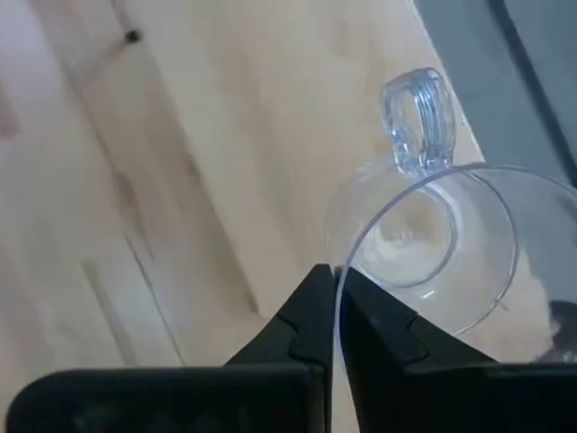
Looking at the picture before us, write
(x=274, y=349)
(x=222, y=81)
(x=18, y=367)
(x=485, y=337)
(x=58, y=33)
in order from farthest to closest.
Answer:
(x=58, y=33)
(x=18, y=367)
(x=485, y=337)
(x=222, y=81)
(x=274, y=349)

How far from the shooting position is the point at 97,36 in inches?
15.17

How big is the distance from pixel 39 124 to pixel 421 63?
33.9 cm

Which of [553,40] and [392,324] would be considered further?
[553,40]

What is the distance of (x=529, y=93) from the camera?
160.1 centimetres

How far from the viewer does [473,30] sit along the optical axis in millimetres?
1578

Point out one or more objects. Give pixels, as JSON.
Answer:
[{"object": "handle", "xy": [416, 114]}, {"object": "clear glass cup", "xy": [464, 253]}]

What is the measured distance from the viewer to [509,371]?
3.7 cm

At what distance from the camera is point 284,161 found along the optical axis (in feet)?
0.844

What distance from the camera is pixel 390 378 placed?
2.56 inches

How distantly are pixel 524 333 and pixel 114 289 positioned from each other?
13.85 inches

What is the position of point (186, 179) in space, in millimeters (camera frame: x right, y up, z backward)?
(-99, 36, -388)

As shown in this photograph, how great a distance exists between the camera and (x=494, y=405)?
3.7 centimetres

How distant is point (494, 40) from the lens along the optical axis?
1.597 m

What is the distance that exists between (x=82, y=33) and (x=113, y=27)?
0.029m

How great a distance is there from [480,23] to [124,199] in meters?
1.742

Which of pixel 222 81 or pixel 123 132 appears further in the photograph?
pixel 123 132

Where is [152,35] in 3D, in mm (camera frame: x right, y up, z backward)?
(-86, 114, -250)
